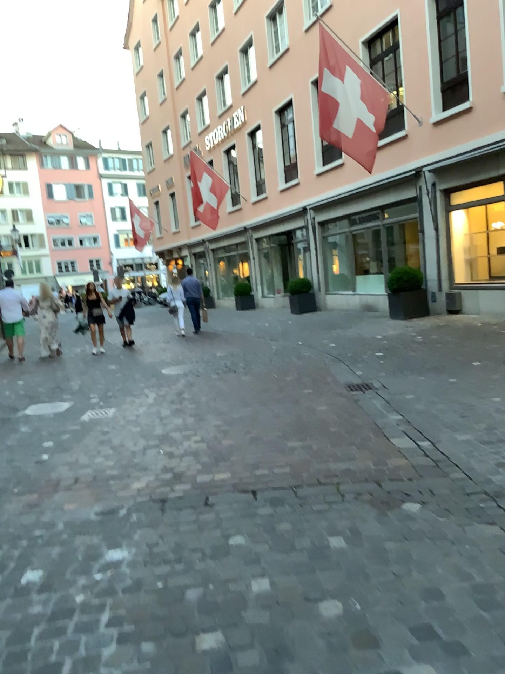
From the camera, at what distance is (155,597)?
2.27 metres

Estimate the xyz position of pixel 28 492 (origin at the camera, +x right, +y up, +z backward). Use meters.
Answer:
(-1.48, -1.08, -3.73)

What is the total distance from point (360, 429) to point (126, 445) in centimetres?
191

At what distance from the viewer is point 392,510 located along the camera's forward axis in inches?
115

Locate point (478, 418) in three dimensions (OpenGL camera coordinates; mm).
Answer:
(1771, -693, -4363)

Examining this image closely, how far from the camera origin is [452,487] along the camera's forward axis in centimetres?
318

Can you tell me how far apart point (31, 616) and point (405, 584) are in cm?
149

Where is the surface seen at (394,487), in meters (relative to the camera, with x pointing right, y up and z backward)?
(0.83, -0.91, -3.23)

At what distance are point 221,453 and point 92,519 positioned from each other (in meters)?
1.20

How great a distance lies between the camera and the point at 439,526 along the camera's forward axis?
271cm

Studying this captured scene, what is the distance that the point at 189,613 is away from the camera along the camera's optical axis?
214 centimetres

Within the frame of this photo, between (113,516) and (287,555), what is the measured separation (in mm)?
1145

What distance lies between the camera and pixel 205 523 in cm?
294

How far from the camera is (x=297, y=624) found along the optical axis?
79.3 inches

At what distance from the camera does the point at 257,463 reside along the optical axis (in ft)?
12.6

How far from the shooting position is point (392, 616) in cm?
202
